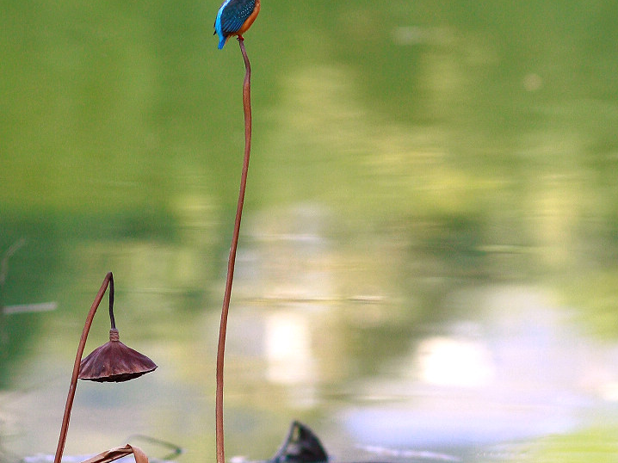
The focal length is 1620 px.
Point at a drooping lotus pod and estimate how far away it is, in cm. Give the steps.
Position in the image: (114, 362)
Edge pixels: (79, 366), (151, 360)
Apparent span = sqrt((151 - 79)**2 + (366 - 360)**2) = 72 px
True span ~ 8.4 cm
Depth = focal length * true span / apparent span = 1620 * 8.4 / 72 = 189.0 cm
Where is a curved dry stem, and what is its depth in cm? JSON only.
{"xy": [219, 346], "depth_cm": 196.8}
